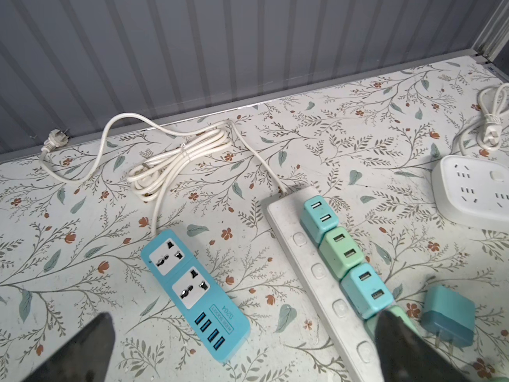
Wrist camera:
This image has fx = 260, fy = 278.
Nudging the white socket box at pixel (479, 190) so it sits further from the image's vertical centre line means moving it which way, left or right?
Right
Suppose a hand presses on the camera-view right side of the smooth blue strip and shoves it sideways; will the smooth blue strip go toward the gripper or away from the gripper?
Away from the gripper
